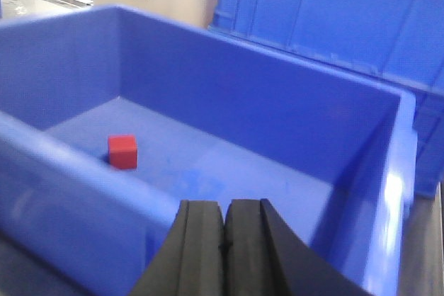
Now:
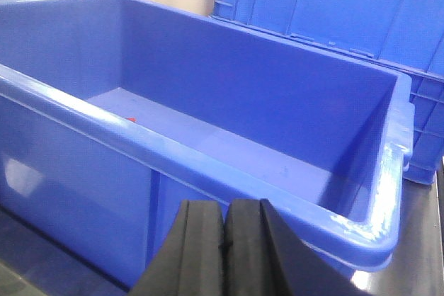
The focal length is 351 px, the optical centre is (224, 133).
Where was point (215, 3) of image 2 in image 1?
[214, 15]
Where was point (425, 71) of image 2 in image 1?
[431, 86]
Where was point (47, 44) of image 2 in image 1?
[43, 62]
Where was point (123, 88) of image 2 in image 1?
[123, 97]
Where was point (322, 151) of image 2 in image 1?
[324, 166]
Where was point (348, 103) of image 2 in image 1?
[351, 119]
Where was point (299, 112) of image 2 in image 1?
[300, 127]
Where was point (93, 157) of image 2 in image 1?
[90, 205]
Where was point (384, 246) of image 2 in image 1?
out of view
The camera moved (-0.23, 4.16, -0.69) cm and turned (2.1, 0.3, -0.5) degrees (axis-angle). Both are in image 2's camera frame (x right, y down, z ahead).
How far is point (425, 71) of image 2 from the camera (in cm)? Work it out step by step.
In image 1: (431, 86)
Lens distortion: small
Corrected for the turn = (431, 86) rotated by (-2.1, -0.3, 0.5) degrees = (428, 101)
Parallax in y = 101 - 71 = 30 px
Pixels from centre = 101 - 133 = -32 px
Depth = (focal length * move down - pixels from centre * move ahead) / parallax = (351 * 4.16 - (-32) * (-0.69)) / 30 = (1460.16 - 22.08) / 30 = 1438.08 / 30 = 47.9 cm
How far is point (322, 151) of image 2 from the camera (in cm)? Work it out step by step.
In image 1: (324, 166)
Lens distortion: small
Corrected for the turn = (324, 166) rotated by (-2.1, -0.3, 0.5) degrees = (322, 180)
Parallax in y = 180 - 151 = 29 px
Pixels from centre = 180 - 133 = 47 px
Depth = (focal length * move down - pixels from centre * move ahead) / parallax = (351 * 4.16 - 47 * (-0.69)) / 29 = (1460.16 - (-32.43)) / 29 = 1492.59 / 29 = 51.5 cm
